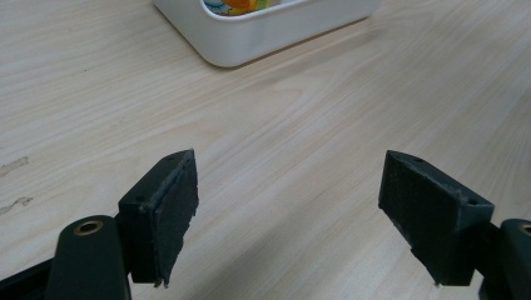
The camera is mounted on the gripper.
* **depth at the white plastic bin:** 192 millimeters
